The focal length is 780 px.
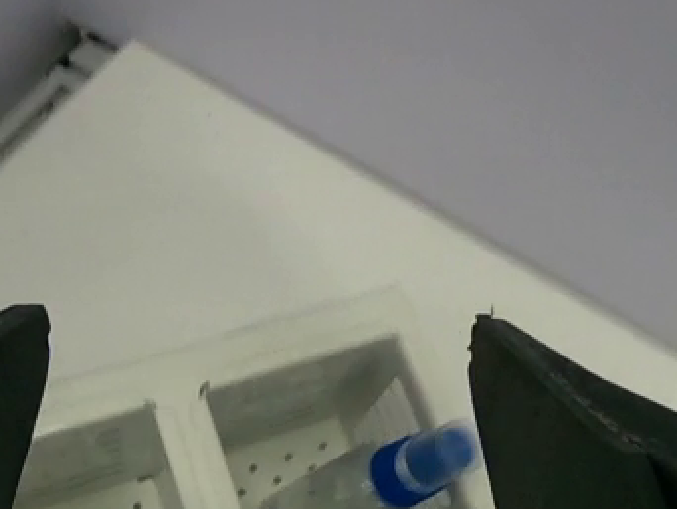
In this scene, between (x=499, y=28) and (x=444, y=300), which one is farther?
(x=444, y=300)

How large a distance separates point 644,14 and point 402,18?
0.369 feet

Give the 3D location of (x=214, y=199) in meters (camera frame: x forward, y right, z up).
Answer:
(0.451, -0.073, 0.032)

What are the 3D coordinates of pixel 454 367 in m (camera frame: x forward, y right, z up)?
(0.433, 0.063, -0.062)

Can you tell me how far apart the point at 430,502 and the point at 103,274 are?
224mm

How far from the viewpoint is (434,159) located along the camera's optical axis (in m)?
0.447

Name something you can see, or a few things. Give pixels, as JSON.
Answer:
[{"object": "tiny clear bottle", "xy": [363, 494]}]

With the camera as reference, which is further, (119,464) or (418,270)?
(418,270)

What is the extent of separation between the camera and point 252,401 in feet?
0.941

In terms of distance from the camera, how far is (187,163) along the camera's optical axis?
45.9 centimetres

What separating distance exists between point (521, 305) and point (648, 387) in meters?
0.083

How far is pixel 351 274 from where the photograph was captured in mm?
447

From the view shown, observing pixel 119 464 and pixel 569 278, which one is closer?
pixel 119 464

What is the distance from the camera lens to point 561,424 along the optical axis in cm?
10.2

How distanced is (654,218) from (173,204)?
0.845 feet

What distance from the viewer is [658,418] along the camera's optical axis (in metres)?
0.096

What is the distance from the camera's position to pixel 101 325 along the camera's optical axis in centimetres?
40.0

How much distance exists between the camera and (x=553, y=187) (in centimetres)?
41.9
